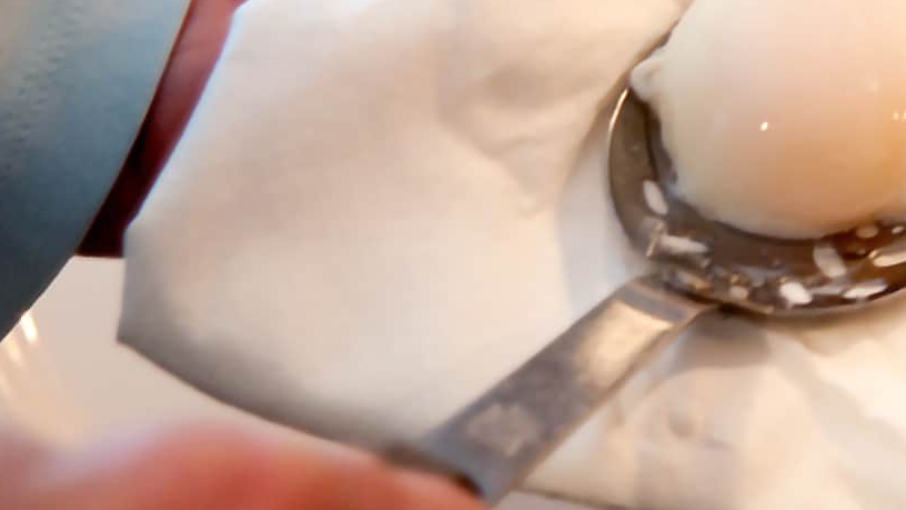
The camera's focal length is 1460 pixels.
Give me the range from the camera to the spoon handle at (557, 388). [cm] Roughly 22.8 centimetres.
